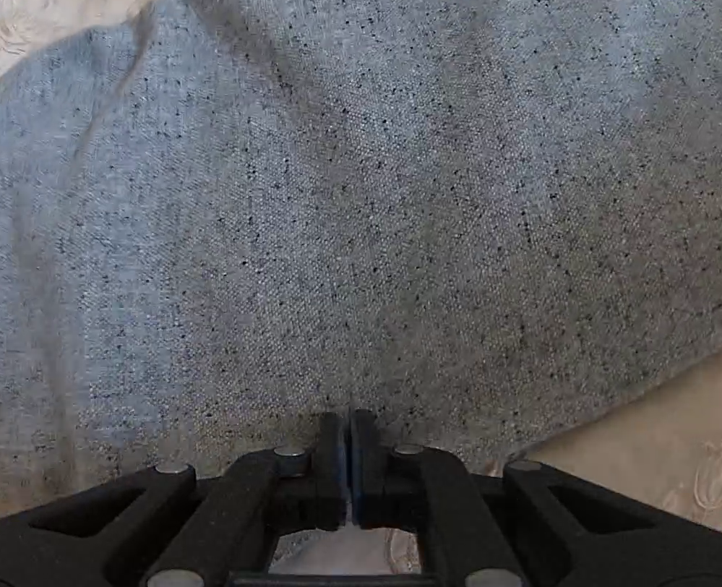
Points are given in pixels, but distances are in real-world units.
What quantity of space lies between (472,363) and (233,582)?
0.328 ft

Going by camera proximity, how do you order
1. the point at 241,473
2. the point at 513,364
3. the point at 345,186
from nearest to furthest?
1. the point at 241,473
2. the point at 513,364
3. the point at 345,186

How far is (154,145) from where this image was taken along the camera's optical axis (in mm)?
190

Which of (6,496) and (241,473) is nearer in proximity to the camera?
(241,473)

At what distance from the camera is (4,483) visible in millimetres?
162

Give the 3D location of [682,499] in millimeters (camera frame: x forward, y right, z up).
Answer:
(119, 89, -55)

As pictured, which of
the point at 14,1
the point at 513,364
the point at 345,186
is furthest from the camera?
the point at 14,1

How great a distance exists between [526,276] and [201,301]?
0.335 feet

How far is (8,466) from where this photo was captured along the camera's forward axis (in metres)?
0.16

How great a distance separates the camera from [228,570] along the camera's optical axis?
62mm

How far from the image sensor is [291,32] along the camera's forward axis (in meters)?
0.19

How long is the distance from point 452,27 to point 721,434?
0.16 m

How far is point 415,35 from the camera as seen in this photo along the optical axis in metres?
0.18

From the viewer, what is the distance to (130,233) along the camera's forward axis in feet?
0.59

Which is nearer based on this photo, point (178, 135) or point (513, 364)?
point (513, 364)

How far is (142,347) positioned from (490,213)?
0.12 meters

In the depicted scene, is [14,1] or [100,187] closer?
[100,187]

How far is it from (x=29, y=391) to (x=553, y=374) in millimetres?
178

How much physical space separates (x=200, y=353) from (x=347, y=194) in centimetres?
6.9

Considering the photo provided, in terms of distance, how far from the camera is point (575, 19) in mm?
171

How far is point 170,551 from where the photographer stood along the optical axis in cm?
6.4

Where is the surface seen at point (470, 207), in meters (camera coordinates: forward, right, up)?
(0.158, 0.033, 0.026)

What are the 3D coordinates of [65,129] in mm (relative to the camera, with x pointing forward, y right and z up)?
(201, -129, 73)
